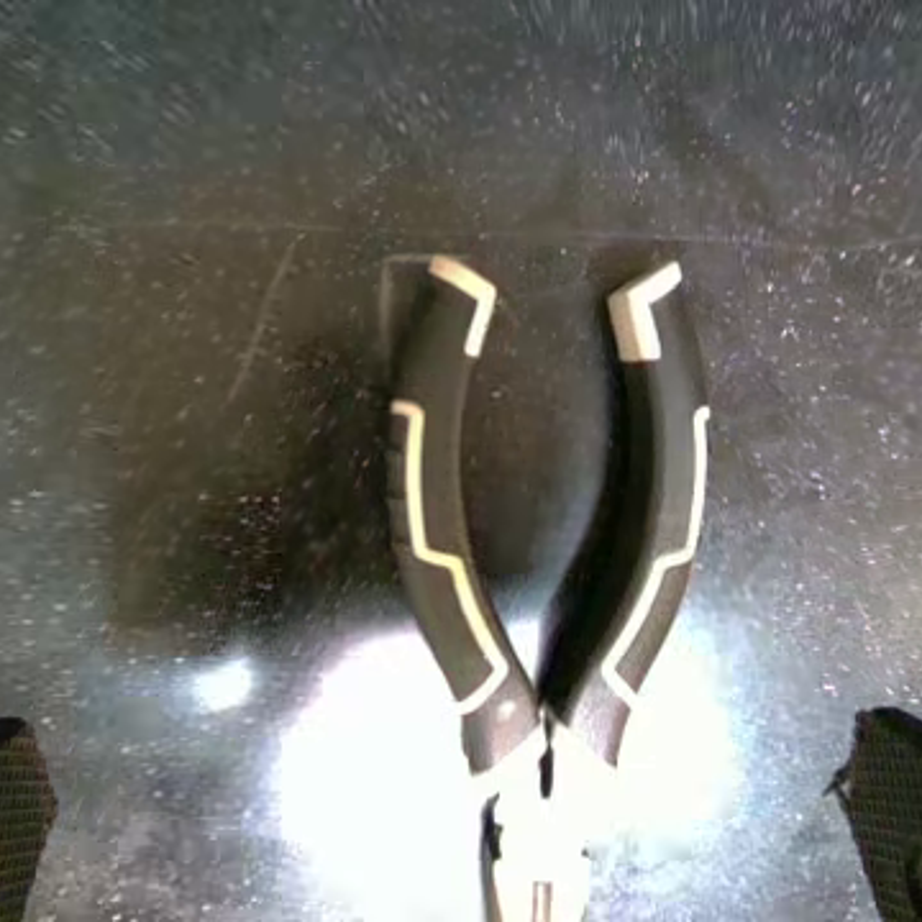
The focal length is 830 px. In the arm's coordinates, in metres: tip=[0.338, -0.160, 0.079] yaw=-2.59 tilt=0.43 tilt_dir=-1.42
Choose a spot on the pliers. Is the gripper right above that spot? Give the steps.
Pliers: at (434, 536)
Where the gripper would land: (391, 622)
Gap right in the picture ≈ 0.006 m
Gap up in the picture ≈ 0.020 m
Picture right, in the arm's axes = (cos(yaw), sin(yaw)) = (cos(-2.59), sin(-2.59)) = (-0.852, -0.524)
Picture up, in the arm's axes = (-sin(yaw), cos(yaw)) = (0.524, -0.852)
Move = gap right * picture right + gap up * picture up = 0.006 * (-0.852, -0.524) + 0.020 * (0.524, -0.852) = (0.005, -0.020) m
Target = tip + move = (0.338, -0.160) + (0.005, -0.020) = (0.343, -0.180) m
Length of the move = sqrt(0.005^2 + (-0.020)^2) = 0.021 m
Lined up (within 0.02 m)? 0.021 >= 0.02, so no
